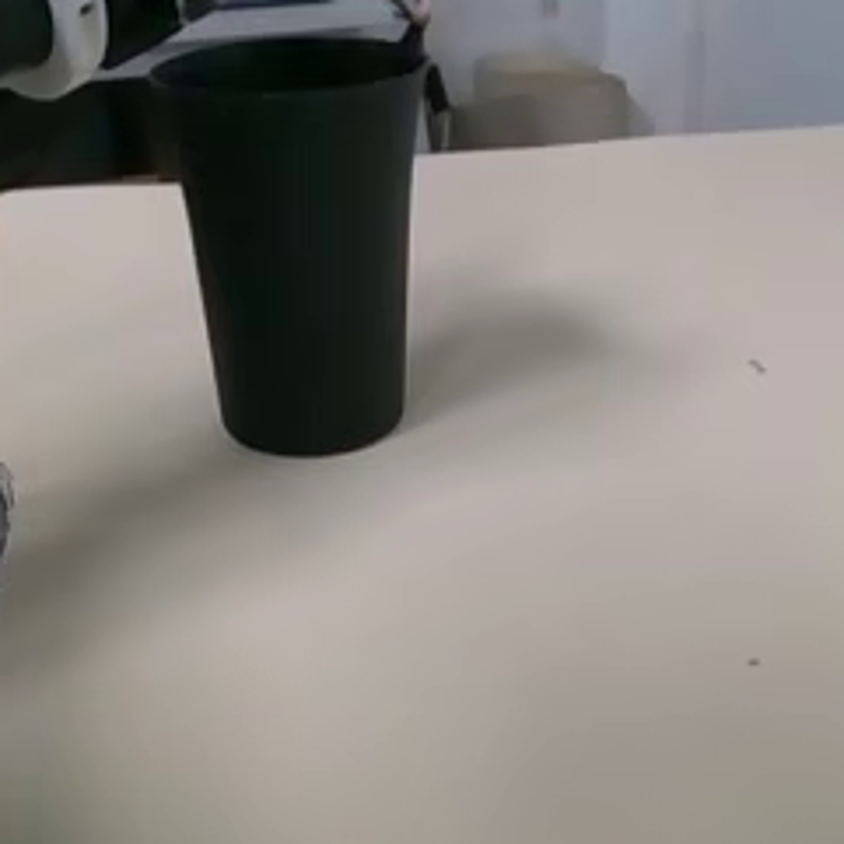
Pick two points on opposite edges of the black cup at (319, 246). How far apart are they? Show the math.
Real size ≈ 6.2 cm
Edges: (194, 246), (407, 246)
Size in the image = 407 - 194 = 213 px
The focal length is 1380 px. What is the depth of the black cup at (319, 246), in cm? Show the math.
Distance from the camera = focal length · real size / size in the image = 1380 · 6.2 / 213 = 40.2 cm
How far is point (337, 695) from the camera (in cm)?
32.0
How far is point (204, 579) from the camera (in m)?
0.37
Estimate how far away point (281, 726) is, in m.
0.31
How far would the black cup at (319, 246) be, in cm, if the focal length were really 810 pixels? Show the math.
Distance from the camera = focal length · real size / size in the image = 810 · 6.2 / 213 = 23.6 cm
